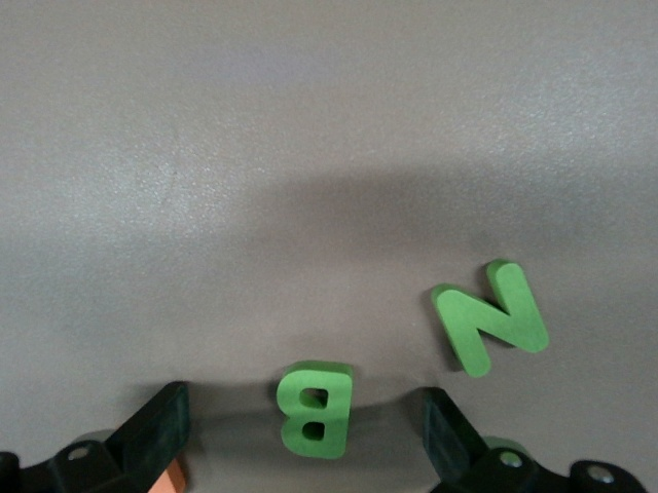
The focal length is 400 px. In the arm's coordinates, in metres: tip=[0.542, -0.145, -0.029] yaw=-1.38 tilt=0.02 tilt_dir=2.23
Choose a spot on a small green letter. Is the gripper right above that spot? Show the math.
Small green letter: at (314, 392)
Where the gripper would land: (307, 401)
Offset right in the picture ≈ 0.005 m
Offset up in the picture ≈ 0.015 m
Picture right, in the arm's axes = (cos(yaw), sin(yaw)) = (cos(-1.38), sin(-1.38)) = (0.190, -0.982)
Picture up, in the arm's axes = (-sin(yaw), cos(yaw)) = (0.982, 0.190)
Move = offset right × picture right + offset up × picture up = 0.005 × (0.190, -0.982) + 0.015 × (0.982, 0.190) = (0.016, -0.002) m
Goal = tip + move = (0.542, -0.145) + (0.016, -0.002) = (0.558, -0.147) m
Length of the move = √(0.016² + (-0.002)²) = 0.016 m
Lined up (within 0.02 m)? 0.016 < 0.02, so yes
